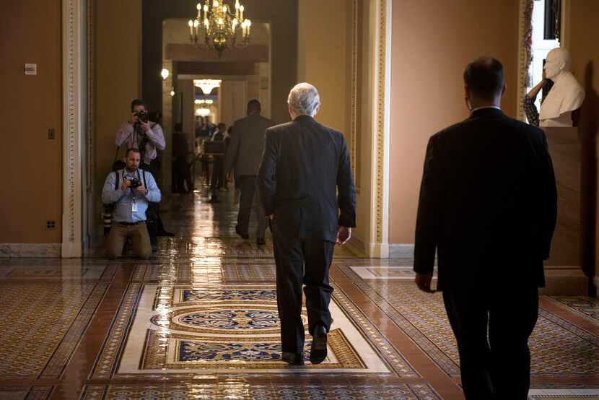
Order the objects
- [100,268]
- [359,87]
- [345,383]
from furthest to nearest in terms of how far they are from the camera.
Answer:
[359,87] → [100,268] → [345,383]

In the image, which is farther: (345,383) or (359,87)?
(359,87)

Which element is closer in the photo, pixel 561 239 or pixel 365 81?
pixel 561 239

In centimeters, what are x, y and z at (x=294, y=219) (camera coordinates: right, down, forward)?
(-3, 11, 477)

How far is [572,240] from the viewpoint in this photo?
7.39 m

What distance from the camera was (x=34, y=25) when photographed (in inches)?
353

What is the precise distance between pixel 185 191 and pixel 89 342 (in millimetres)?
14165

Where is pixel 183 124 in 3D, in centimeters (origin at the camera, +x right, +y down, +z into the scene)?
(-363, -237, 2825)

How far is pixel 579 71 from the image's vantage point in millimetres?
7656

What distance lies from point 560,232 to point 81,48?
16.4 ft

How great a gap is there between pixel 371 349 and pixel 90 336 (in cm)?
176

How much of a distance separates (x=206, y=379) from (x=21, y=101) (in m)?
5.26

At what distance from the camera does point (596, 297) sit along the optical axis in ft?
24.1

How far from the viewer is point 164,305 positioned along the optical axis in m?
6.72

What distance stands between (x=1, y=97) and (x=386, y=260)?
4218 mm

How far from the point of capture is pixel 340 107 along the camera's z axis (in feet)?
36.9

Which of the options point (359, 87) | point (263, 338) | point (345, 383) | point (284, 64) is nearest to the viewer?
point (345, 383)

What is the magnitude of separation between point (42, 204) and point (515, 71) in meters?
5.09

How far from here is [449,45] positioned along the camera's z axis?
9.48 m

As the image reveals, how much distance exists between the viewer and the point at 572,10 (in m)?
7.71

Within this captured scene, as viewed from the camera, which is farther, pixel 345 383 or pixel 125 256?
pixel 125 256

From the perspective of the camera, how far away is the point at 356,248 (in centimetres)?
1029

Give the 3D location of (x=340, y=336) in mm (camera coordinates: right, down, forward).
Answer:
(259, 868, 5715)
